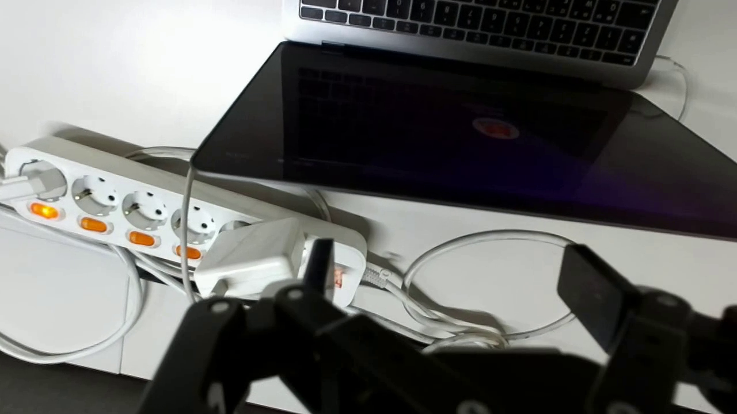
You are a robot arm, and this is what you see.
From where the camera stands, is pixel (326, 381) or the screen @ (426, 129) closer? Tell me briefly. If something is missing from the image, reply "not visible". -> Pixel (326, 381), it seems.
